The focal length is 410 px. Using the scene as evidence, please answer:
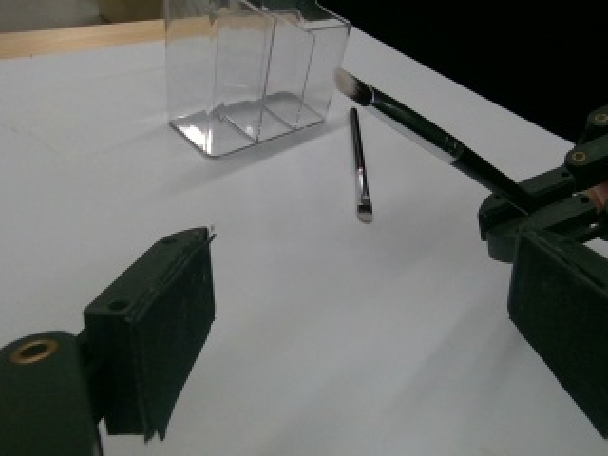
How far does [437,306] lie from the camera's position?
242 mm

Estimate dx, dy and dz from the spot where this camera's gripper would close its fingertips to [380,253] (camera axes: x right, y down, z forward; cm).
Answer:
(3.6, 0.9, 15.2)

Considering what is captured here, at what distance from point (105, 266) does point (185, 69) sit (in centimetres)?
13.9

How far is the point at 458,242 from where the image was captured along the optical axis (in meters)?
0.29

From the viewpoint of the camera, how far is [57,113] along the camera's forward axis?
30.4 cm

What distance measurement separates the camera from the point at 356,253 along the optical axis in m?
0.26

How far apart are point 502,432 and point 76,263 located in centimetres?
22.8

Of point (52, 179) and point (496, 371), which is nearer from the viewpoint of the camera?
point (496, 371)

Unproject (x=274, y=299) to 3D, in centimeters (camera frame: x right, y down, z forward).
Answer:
(-1.6, 3.8, 22.4)

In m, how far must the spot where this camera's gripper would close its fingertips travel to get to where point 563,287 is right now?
0.05

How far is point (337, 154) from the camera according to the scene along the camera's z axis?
337 mm

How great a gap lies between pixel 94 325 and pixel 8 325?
6.24 inches

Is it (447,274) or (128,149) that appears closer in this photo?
(447,274)

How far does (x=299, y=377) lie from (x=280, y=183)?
14.4 cm

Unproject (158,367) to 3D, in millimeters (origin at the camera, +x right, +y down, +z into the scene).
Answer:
(-25, 24, 72)

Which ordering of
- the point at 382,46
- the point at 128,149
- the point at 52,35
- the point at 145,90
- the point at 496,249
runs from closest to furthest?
the point at 496,249 → the point at 128,149 → the point at 145,90 → the point at 52,35 → the point at 382,46

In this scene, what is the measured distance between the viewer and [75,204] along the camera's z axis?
0.803 feet

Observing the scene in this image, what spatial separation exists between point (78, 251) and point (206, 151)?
0.11 metres

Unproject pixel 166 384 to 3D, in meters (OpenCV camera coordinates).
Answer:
(-0.025, 0.028, 0.076)

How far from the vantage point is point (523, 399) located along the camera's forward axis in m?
0.21

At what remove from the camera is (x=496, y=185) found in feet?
0.47

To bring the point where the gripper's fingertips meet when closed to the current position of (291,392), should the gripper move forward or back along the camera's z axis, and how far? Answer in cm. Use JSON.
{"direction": "forward", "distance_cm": 7.6}

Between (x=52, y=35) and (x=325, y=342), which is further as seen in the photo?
(x=52, y=35)

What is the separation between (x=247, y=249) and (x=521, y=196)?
149 mm

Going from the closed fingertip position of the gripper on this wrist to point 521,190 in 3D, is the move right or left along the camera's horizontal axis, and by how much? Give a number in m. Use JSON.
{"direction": "right", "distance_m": 0.069}

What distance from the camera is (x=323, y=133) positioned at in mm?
357

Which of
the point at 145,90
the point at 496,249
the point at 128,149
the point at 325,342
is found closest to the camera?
the point at 496,249
